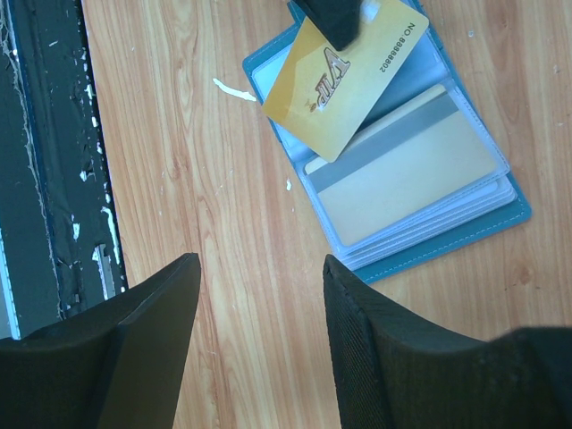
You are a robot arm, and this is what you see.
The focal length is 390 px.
[request] Which sits further from the lens, point column 413, row 168 or point column 77, row 162?
Options: point column 77, row 162 | point column 413, row 168
[reply] point column 77, row 162
[request] need distance point column 219, row 102 to point column 243, row 343
Options: 1 inch | 6 inches | 3 inches
[reply] 6 inches
[request] Work out how far point column 308, row 340 is from the camera's viewpoint.
Options: 10 inches | 19 inches
[reply] 10 inches
[request] What distance separates point column 329, row 189 from the camera?
Options: 9 inches | 15 inches
[reply] 9 inches
